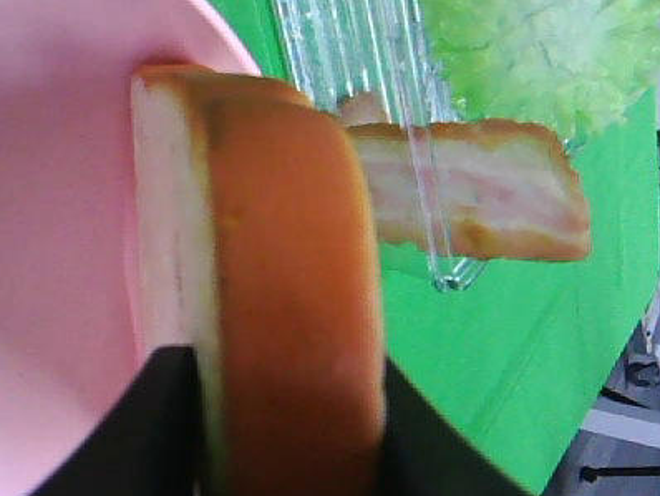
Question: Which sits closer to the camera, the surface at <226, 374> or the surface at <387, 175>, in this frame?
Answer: the surface at <226, 374>

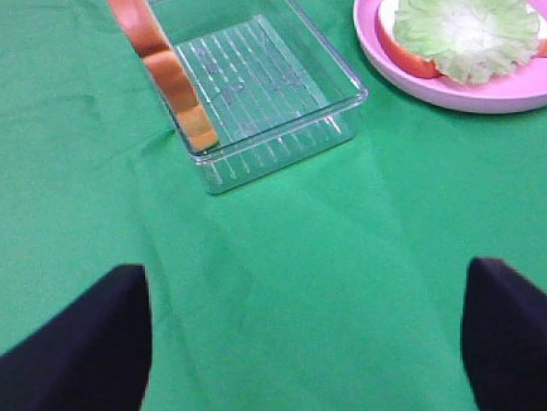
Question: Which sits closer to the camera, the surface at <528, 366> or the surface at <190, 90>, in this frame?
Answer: the surface at <528, 366>

